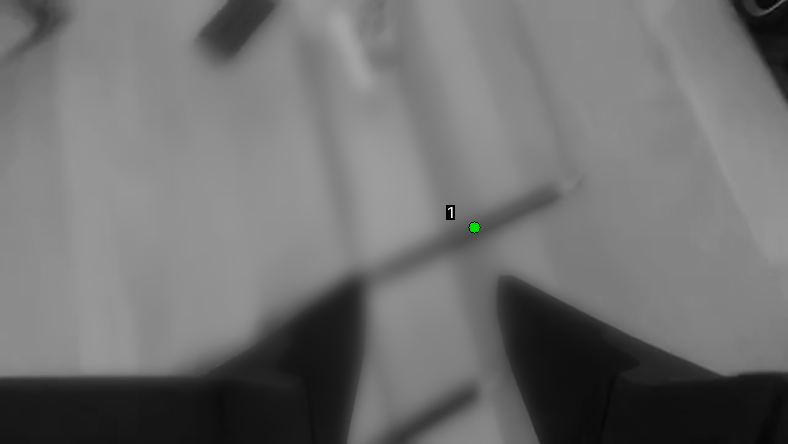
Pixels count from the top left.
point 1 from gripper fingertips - 86 millimeters
